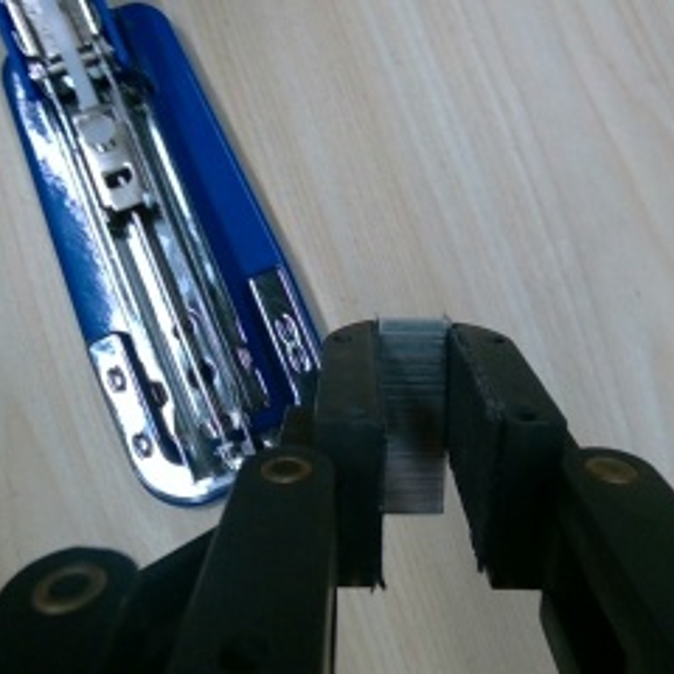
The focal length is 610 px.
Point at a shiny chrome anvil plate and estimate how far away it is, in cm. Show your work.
Position in the image: (197, 335)
Endpoints: (64, 265), (250, 193)
Apparent size = sqrt((250 - 64)^2 + (265 - 193)^2) = 199 px
Actual size ≈ 5.2 cm
Depth = focal length * actual size / apparent size = 610 * 5.2 / 199 = 15.9 cm
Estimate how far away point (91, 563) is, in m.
0.06
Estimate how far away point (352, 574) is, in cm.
7.8
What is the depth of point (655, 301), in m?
0.18
